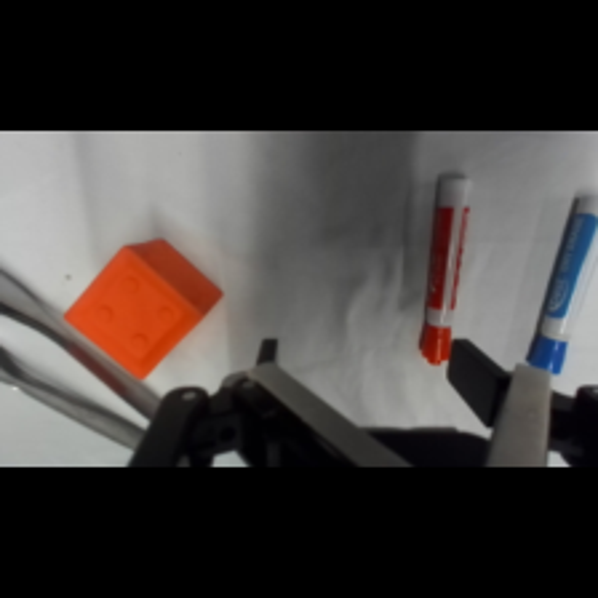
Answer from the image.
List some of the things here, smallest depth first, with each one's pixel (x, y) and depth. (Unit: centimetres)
- orange block: [148, 297], 18.0 cm
- red marker: [452, 214], 20.9 cm
- blue marker: [577, 254], 22.0 cm
- metal tongs: [17, 303], 22.6 cm

